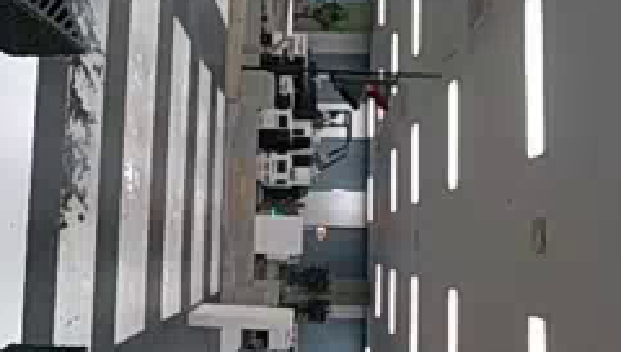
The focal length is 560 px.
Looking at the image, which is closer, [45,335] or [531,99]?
[45,335]

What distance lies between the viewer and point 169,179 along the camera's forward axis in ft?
13.308

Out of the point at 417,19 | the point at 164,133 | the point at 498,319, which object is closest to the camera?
the point at 164,133

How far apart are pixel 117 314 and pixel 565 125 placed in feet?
9.892

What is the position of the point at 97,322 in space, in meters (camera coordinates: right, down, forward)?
(-1.066, 0.730, 2.728)

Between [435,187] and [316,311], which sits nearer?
[435,187]

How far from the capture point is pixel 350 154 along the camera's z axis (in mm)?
12737

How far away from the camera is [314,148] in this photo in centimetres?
1070.5

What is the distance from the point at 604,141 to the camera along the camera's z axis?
3.232 m

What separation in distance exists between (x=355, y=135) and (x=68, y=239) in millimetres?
10478

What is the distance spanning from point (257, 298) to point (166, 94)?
4.077 meters

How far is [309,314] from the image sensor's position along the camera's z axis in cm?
1290.2

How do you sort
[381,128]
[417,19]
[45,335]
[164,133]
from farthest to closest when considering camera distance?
[381,128], [417,19], [164,133], [45,335]

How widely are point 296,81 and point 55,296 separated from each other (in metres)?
8.042

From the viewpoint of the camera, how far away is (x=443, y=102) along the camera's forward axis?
7198mm

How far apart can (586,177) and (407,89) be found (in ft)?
20.956

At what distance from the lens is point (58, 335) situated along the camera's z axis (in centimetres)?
229.5

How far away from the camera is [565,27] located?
150.51 inches

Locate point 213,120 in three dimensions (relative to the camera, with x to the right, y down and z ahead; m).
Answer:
(-0.999, -0.566, 5.743)

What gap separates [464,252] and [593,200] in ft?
9.151

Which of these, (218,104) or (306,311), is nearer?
(218,104)

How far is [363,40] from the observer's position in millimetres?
12244

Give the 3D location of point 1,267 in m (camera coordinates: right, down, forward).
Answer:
(-0.320, 0.095, 0.562)
